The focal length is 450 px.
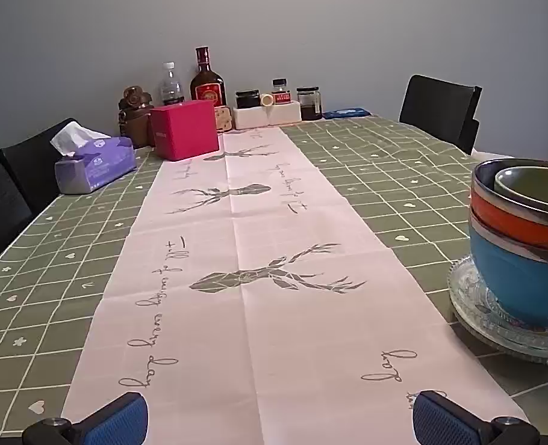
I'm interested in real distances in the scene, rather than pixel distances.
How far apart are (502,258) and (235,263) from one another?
0.922 feet

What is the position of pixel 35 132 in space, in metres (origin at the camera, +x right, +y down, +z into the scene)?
(-0.768, -0.316, 1.298)

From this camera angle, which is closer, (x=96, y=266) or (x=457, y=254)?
(x=457, y=254)

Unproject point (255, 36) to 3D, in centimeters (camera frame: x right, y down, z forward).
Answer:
(-5.6, -56.7, 128.4)

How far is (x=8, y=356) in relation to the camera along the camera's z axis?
0.34 metres

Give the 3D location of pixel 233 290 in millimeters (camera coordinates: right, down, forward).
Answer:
(-38, 62, 413)

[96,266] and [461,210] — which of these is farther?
[461,210]

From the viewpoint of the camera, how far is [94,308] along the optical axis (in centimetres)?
41.1

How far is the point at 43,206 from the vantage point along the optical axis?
84.9 cm

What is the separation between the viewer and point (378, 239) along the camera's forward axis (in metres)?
0.49

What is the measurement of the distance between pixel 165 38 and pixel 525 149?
4.303ft

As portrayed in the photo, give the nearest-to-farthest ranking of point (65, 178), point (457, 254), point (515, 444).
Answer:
1. point (515, 444)
2. point (457, 254)
3. point (65, 178)

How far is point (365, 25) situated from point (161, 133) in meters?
0.74

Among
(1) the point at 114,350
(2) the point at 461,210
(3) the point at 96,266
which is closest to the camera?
(1) the point at 114,350

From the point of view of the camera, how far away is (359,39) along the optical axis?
4.332 feet

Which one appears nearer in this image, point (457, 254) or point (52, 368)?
point (52, 368)

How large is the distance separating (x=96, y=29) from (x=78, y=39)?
0.205ft

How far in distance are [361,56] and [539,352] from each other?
1.25 meters

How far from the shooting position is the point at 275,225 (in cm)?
56.0

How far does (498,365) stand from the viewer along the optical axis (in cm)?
27.2

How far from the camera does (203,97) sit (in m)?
1.27

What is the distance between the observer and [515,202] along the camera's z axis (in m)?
0.24

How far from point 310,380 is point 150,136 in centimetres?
105.5
